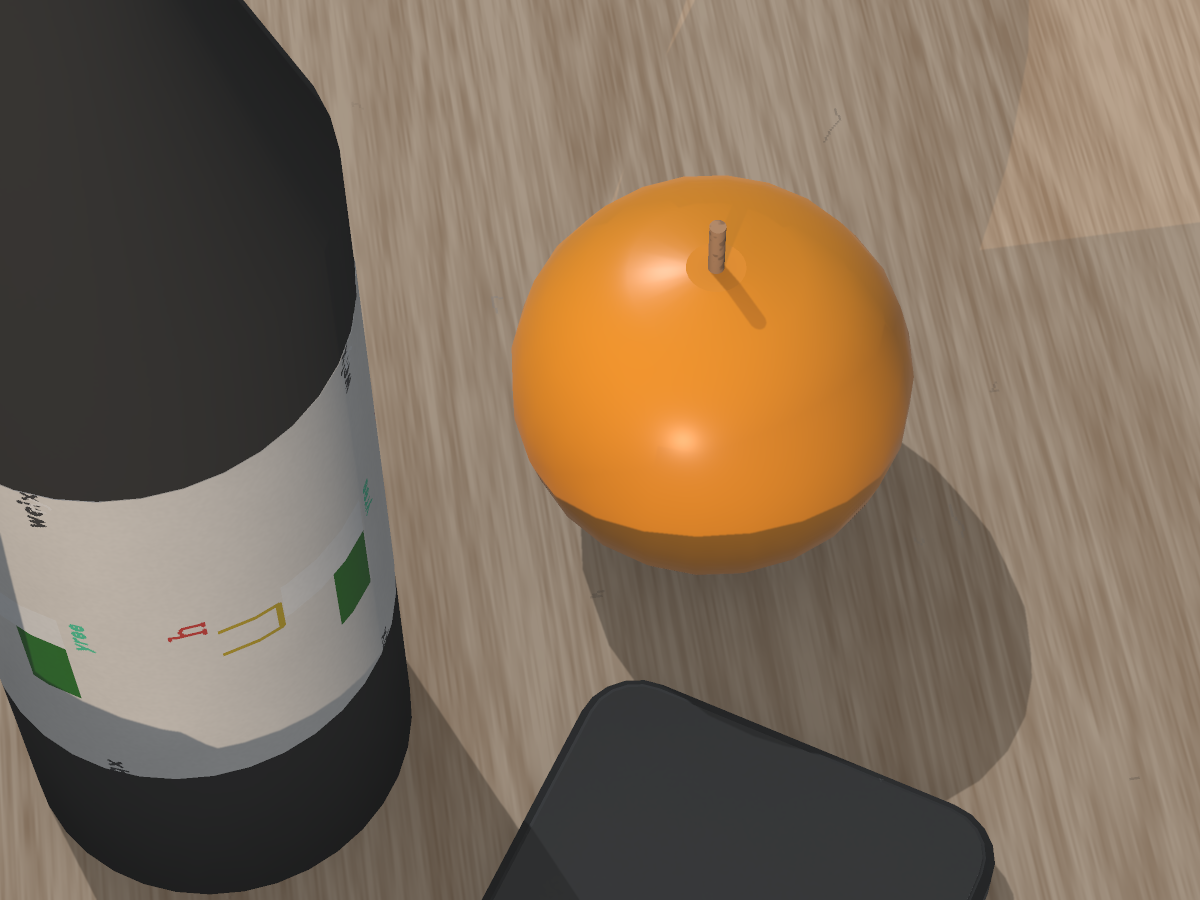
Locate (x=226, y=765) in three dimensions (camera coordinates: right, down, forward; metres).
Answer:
(-0.053, 0.044, 0.419)

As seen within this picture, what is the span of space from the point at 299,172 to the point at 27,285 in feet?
0.115

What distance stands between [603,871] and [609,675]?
0.039 meters

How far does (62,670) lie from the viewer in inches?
15.70

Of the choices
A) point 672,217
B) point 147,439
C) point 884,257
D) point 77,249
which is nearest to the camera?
point 77,249

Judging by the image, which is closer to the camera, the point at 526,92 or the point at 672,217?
the point at 672,217

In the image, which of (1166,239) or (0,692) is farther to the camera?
(1166,239)

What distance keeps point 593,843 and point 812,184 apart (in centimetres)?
13.7

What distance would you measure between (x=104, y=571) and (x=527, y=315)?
4.27 inches

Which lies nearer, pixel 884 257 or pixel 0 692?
pixel 0 692

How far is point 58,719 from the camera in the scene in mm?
414

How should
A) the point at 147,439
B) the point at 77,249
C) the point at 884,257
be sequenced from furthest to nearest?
1. the point at 884,257
2. the point at 147,439
3. the point at 77,249

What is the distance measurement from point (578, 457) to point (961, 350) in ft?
0.290

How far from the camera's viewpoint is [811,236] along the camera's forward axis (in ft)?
1.486

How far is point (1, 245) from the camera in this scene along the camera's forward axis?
326 millimetres

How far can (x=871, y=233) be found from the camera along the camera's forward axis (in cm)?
52.1

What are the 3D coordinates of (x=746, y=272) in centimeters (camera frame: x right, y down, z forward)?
(2.2, -2.7, 44.5)

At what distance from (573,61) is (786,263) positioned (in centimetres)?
10.9

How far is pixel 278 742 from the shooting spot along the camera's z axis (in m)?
0.420

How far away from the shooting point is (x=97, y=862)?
1.501ft

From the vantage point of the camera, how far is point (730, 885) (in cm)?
44.6

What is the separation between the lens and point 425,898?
0.454 meters

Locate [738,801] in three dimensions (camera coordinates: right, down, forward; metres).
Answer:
(0.021, 0.054, 0.453)
